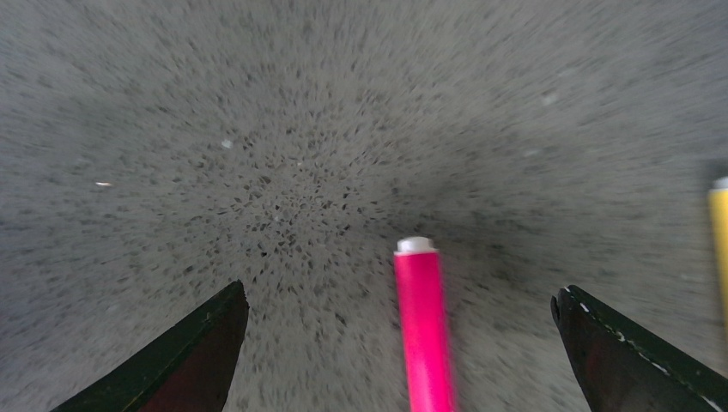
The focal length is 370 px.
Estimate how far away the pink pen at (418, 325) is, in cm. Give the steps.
Actual size ≈ 1.4 cm
Edges: (402, 327), (445, 323)
Apparent size = √((445 − 402)² + (327 − 323)²) = 43 px
Depth = focal length × actual size / apparent size = 370 × 1.4 / 43 = 12.0 cm
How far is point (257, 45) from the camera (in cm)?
15.3
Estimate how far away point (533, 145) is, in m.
0.142
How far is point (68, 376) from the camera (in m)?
0.134
